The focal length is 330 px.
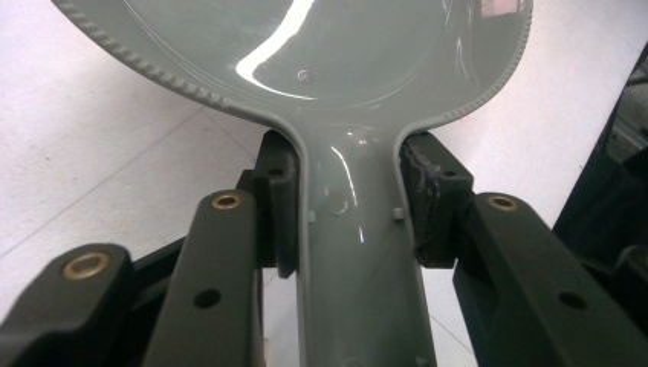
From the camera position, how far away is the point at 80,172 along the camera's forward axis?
0.160 meters

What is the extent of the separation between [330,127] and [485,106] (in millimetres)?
165

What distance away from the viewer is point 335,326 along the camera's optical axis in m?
0.081

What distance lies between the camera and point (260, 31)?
0.125 metres

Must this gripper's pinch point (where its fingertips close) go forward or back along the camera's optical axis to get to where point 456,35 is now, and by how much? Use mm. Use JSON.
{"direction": "forward", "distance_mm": 38}

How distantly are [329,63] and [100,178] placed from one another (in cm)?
12.4

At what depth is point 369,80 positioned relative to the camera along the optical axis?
13.3cm

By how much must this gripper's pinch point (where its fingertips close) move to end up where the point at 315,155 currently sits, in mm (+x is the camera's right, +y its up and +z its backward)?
(-7, 4, 9)

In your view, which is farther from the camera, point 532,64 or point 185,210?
point 532,64

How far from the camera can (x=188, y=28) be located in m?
0.113

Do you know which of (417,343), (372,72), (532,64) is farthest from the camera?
(532,64)

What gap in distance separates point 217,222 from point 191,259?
0.038 ft

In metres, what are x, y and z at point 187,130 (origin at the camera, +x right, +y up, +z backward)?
(-0.074, 0.029, -0.179)

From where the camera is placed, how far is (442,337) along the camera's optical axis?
16.5cm

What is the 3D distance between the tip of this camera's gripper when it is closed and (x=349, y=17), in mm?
71

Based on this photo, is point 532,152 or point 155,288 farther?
point 532,152

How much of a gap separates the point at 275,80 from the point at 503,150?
163 millimetres

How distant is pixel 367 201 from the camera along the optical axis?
0.094m

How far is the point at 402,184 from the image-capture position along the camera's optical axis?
0.095 m

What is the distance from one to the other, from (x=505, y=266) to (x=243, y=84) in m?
0.098

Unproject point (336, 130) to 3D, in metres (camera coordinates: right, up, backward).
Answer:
(0.004, 0.016, -0.103)

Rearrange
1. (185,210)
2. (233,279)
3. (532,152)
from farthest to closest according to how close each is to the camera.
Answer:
(532,152)
(185,210)
(233,279)

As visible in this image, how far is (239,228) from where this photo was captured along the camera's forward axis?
2.76 inches

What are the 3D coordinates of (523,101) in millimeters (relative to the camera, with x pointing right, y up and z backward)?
(141, 58, -234)

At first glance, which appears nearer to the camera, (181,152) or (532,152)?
(181,152)

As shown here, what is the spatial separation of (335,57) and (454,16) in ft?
0.208

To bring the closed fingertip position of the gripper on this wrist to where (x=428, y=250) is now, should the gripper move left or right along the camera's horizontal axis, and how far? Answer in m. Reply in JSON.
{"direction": "right", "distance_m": 0.023}
